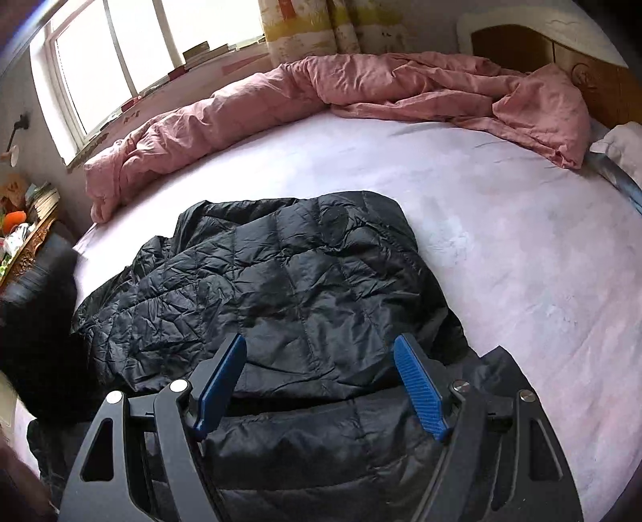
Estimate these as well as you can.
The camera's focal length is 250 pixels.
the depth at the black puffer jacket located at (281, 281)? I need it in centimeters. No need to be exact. Its depth is about 20 centimeters.
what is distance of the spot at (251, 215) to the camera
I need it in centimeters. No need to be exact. The spot at (251, 215) sits about 28 centimeters away.
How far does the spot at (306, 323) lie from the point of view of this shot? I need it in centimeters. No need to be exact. Its depth is about 17 centimeters.
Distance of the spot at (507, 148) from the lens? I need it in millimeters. About 343 millimeters from the camera.
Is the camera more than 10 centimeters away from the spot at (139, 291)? yes
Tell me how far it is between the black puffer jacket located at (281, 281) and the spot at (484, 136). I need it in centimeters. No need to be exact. Approximately 52 centimeters.
